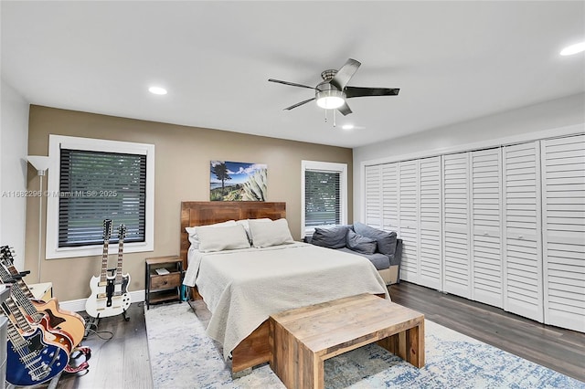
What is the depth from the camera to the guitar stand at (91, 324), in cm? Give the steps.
Edge pixels: (91, 316), (85, 339)
Real span parallel to the image plane ~ 26.8 cm
Span in the image = sqrt((91 - 85)**2 + (339 - 316)**2) = 24 px
Focal length ~ 280 px
Depth = focal length * real span / span in the image = 280 * 26.8 / 24 = 312.7 cm
